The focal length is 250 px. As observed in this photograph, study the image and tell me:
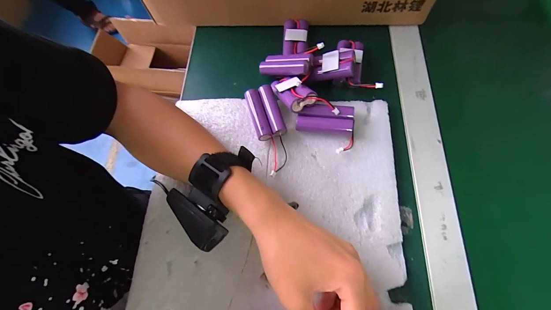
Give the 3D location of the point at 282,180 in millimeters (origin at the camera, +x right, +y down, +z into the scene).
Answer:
(8, 29, 285)

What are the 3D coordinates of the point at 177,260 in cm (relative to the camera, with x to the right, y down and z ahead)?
(-10.4, 11.2, 26.1)

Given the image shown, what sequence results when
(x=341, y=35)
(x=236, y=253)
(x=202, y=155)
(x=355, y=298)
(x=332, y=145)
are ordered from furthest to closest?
(x=341, y=35)
(x=332, y=145)
(x=236, y=253)
(x=202, y=155)
(x=355, y=298)

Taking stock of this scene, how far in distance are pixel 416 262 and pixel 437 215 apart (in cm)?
5.8

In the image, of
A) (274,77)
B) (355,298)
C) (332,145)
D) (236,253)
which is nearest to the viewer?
(355,298)

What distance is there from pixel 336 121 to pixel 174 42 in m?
0.874

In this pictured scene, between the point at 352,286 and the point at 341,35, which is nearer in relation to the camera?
the point at 352,286

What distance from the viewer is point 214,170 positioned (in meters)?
0.222

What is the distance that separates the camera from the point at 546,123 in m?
0.387

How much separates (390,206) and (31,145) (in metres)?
0.343

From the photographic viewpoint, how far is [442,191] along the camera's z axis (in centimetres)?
28.1

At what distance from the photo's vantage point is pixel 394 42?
366 millimetres

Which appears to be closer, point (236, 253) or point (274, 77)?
point (236, 253)

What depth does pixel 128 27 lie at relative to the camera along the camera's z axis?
0.904 m

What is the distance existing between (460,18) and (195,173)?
0.387 metres

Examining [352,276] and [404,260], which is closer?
[352,276]

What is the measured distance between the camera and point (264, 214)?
20.6cm

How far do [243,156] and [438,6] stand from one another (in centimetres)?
33.1

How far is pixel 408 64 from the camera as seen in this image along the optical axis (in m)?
0.352

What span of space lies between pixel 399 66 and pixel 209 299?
37.5 cm

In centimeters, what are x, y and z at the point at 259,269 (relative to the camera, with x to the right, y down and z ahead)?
(-1.6, 12.0, 25.7)

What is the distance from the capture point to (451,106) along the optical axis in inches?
16.23

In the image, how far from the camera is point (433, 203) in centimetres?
27.7
